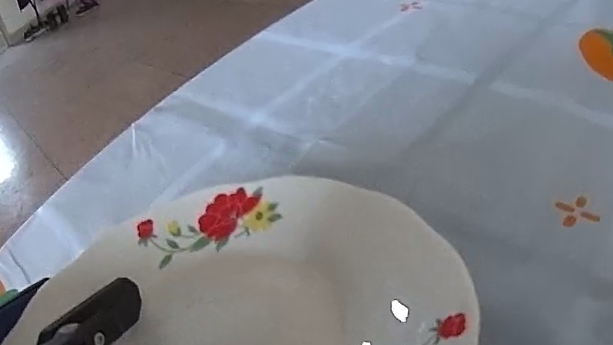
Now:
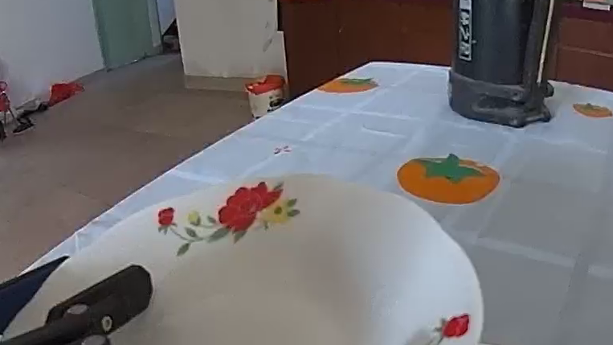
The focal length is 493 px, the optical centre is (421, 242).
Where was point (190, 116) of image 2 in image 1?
out of view
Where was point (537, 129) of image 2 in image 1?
out of view
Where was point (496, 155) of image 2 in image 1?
out of view
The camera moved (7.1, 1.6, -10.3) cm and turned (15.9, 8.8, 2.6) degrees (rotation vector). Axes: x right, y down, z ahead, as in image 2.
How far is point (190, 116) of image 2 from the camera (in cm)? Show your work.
Same point in image 1: out of view, so can't triangulate
Depth by eye ~ 308.4 cm
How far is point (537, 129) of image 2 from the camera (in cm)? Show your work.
Same point in image 1: out of view, so can't triangulate
Depth by eye ~ 52.6 cm
